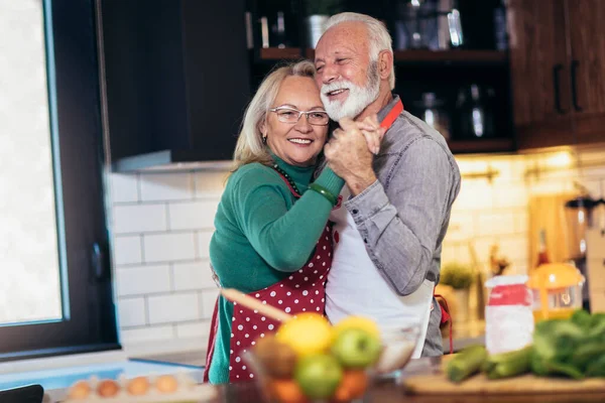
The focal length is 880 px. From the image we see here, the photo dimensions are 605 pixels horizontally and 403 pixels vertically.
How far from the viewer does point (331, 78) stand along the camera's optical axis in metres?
2.29

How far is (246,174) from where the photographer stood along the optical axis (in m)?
2.08

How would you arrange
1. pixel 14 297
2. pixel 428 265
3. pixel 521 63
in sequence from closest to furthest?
pixel 428 265 < pixel 14 297 < pixel 521 63

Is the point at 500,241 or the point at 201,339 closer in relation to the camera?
the point at 201,339

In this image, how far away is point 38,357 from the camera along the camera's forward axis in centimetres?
327

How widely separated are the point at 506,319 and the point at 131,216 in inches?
82.0

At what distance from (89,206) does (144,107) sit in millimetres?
446

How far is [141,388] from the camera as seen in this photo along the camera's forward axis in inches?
57.1

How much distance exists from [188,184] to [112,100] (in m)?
0.45

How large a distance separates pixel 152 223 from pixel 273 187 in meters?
1.55

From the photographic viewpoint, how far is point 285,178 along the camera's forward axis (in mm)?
2229

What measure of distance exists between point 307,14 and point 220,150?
0.76m

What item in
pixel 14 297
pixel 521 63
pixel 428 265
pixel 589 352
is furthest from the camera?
pixel 521 63

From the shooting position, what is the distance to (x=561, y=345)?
1499 millimetres

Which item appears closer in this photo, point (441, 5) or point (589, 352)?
point (589, 352)

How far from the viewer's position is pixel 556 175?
425cm

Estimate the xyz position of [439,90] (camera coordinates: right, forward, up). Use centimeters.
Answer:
(64, 417, 53)

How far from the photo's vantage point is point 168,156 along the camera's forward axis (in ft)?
9.75

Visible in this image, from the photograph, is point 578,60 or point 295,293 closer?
point 295,293

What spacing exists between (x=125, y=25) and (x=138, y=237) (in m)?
0.84

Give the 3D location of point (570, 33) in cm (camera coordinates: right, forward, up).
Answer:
(115, 378, 72)

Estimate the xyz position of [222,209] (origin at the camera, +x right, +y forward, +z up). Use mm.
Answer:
(-196, 2160, -18)

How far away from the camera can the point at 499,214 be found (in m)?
4.30
